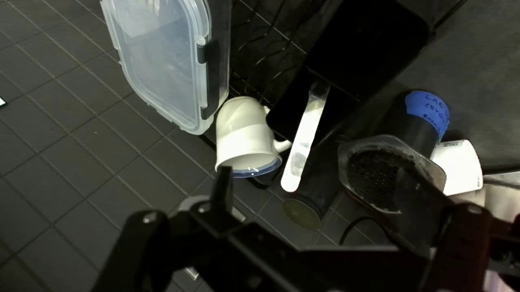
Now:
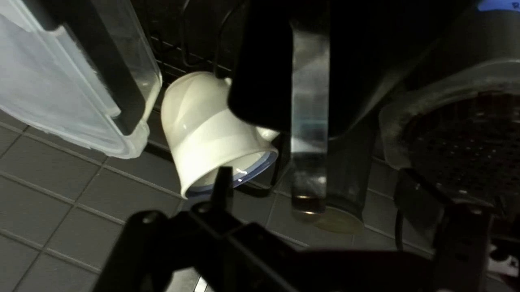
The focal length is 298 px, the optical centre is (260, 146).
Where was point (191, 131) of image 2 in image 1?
[233, 130]
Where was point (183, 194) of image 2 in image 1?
[215, 168]
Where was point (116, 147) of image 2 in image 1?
[190, 125]
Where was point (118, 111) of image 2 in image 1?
[206, 105]
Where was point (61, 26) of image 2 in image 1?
[205, 62]
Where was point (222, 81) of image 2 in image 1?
[262, 107]
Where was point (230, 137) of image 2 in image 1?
[256, 140]
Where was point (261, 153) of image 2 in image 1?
[272, 157]
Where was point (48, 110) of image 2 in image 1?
[163, 92]
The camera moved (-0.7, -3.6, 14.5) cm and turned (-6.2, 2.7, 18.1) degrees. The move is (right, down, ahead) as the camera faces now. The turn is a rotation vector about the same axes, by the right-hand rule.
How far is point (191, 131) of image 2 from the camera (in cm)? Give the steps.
Match in image 1: (233, 130)
Lens distortion: small
With the camera's turn undone = (233, 130) rotated by (6.2, -2.7, -18.1) degrees = (210, 109)
Parallax in y = 109 - 131 = -22 px
Pixels from centre = 109 - 146 = -37 px
Depth = (focal length * move down - pixels from centre * move ahead) / parallax = (298 * (-3.6) - (-37) * 14.5) / (-22) = (-1072.8 - (-536.5)) / (-22) = -536.3 / (-22) = 24.4 cm
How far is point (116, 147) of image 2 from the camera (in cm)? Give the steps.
Match in image 1: (190, 125)
Lens distortion: small
With the camera's turn undone = (190, 125) rotated by (6.2, -2.7, -18.1) degrees = (166, 118)
Parallax in x = 166 - 116 = 50 px
Pixels from centre = 166 - 260 = -94 px
Depth = (focal length * move right - pixels from centre * move ahead) / parallax = (298 * (-0.7) - (-94) * 14.5) / 50 = (-208.6 - (-1363)) / 50 = 1154.4 / 50 = 23.1 cm
